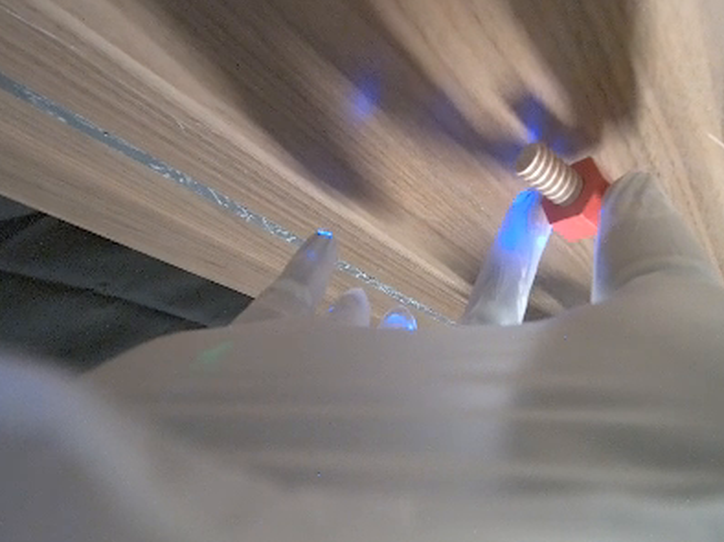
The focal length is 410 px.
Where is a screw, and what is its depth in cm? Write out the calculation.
Position in the image: (543, 169)
Opposite edges: (522, 151), (574, 198)
Apparent size = sqrt((574 - 522)^2 + (198 - 151)^2) = 70 px
Physical size: about 2.1 cm
Distance = focal length * physical size / apparent size = 410 * 2.1 / 70 = 12.3 cm
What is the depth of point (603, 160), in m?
0.149
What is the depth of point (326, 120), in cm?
16.5
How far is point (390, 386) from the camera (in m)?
0.066
